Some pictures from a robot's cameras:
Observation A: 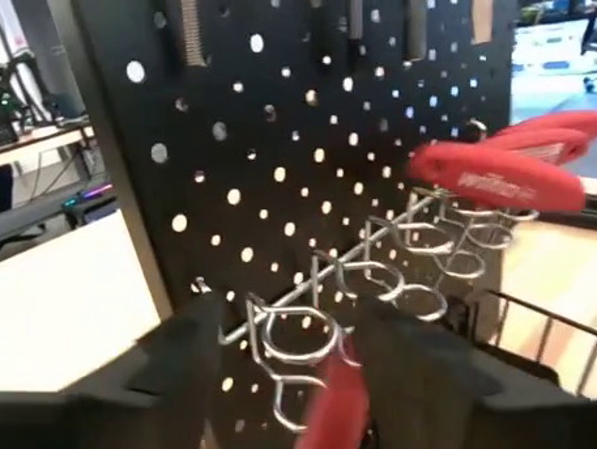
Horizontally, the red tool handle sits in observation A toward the right.
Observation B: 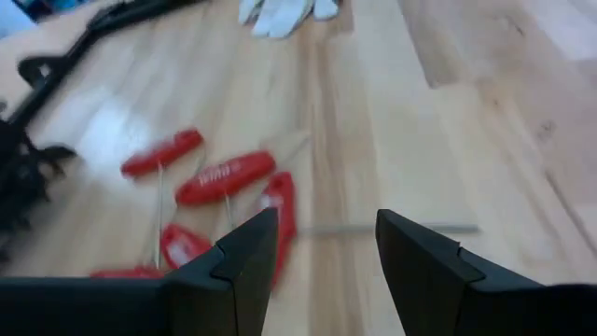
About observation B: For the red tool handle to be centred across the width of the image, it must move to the right.
